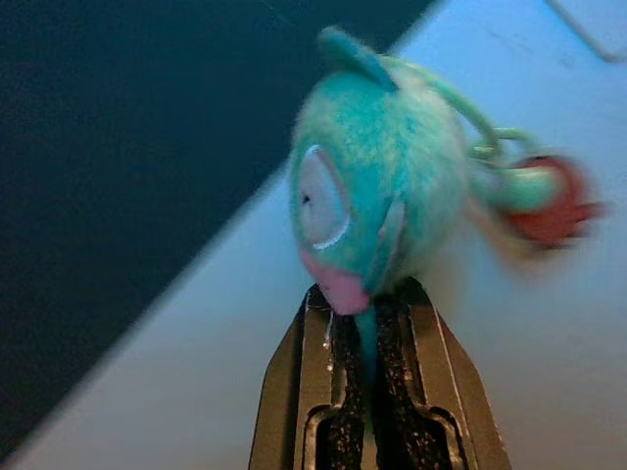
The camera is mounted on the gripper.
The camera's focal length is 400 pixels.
Give me the range from the camera to the fuzzy teal plush keychain at pixel (378,185). (Unit: metres) No need to be exact. Digits only.
0.07
So how far away from us is point (461,424) in this picture? (Unit: metres) No need to be exact. Digits only.
0.06
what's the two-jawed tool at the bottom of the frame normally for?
gripping and picking up objects
What is the depth value of point (279,439)? (Unit: metres) No need to be exact. Digits only.
0.06
Tell me the distance between the camera and the blurred red tag at pixel (548,200). (Unit: metres) No need to be exact. Digits only.
0.11
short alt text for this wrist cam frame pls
Teal plush toy held in gripper jaws
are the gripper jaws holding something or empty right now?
holding something
